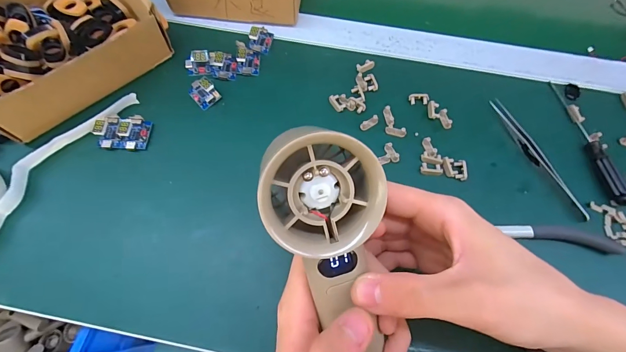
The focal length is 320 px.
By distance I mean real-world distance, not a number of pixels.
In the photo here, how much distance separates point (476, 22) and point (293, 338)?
145.5 cm

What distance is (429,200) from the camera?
18.6 cm

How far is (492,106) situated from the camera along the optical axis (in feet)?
1.03

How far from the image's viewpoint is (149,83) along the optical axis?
32.4cm

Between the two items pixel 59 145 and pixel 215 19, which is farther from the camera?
pixel 215 19

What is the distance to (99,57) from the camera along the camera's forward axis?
0.28 m

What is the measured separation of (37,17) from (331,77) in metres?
0.30

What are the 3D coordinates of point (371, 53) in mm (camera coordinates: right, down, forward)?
(62, -130, 342)

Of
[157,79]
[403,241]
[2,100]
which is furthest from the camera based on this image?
[157,79]

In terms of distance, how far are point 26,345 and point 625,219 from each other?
108.5cm

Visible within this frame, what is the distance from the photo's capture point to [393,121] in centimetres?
30.5

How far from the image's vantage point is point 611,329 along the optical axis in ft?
0.51

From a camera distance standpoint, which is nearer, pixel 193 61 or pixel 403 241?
pixel 403 241

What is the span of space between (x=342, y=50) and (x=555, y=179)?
0.771ft

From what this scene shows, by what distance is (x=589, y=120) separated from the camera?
1.007ft

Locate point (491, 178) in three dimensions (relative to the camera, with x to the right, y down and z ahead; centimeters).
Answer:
(16.1, 0.2, 29.2)

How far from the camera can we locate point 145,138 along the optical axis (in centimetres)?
29.6

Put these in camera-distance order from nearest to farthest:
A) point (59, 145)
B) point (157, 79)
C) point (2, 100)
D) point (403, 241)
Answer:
point (403, 241)
point (2, 100)
point (59, 145)
point (157, 79)

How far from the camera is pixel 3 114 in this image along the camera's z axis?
0.857 ft

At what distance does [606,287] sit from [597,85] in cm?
20.1

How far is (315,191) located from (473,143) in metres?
0.21

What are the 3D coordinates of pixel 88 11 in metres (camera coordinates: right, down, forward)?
(-0.234, -0.172, 0.337)
